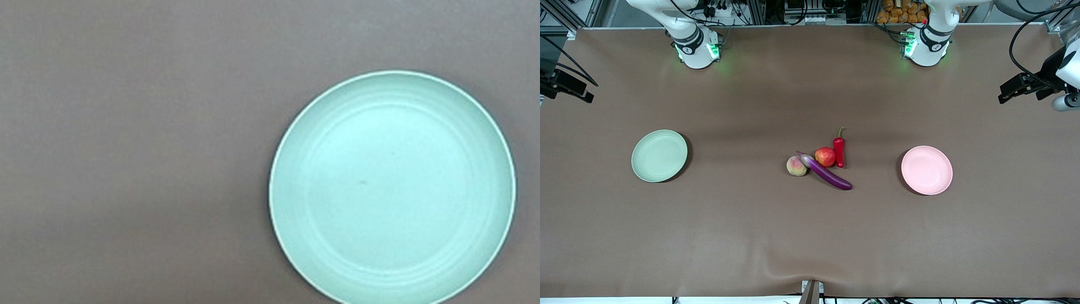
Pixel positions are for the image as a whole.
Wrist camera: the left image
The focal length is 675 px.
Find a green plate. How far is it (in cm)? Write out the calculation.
Pixel: (393, 191)
Endpoints: (305, 279), (479, 105)
Size in pixels = sqrt((479 - 305)^2 + (279 - 105)^2) = 246 px
Actual size ≈ 22.7 cm
Depth = focal length * actual size / size in pixels = 675 * 22.7 / 246 = 62.3 cm
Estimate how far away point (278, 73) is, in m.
0.620
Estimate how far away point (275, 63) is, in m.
0.619
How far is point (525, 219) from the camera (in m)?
0.636
